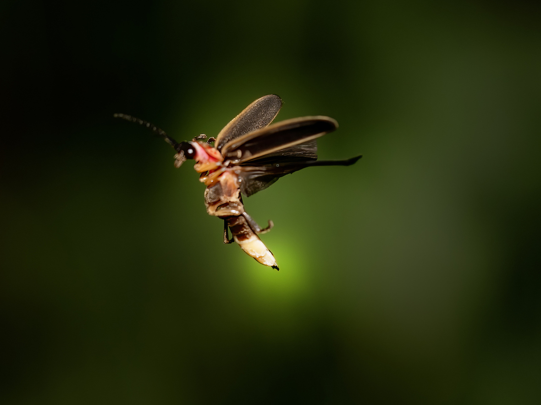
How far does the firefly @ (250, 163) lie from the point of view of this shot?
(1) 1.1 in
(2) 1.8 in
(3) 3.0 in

(2) 1.8 in

